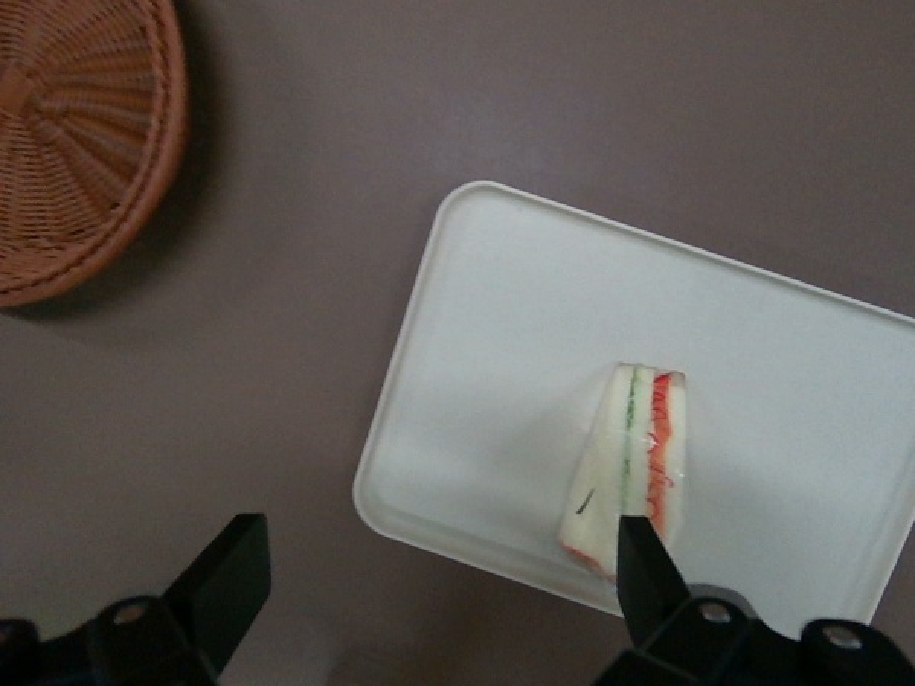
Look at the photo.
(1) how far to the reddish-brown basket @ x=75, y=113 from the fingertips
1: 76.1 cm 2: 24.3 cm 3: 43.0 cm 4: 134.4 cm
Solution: 3: 43.0 cm
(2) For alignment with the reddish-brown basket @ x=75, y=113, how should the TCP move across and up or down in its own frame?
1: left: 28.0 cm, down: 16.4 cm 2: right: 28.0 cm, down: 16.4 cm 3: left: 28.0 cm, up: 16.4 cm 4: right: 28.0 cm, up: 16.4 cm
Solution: 3: left: 28.0 cm, up: 16.4 cm
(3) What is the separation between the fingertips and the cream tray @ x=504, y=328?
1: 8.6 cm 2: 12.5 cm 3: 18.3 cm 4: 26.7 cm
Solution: 4: 26.7 cm
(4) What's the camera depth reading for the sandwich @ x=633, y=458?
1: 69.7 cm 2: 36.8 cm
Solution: 2: 36.8 cm
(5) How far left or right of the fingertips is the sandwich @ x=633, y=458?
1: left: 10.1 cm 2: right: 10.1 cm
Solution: 2: right: 10.1 cm
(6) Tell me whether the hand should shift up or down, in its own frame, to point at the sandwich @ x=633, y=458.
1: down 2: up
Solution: 1: down
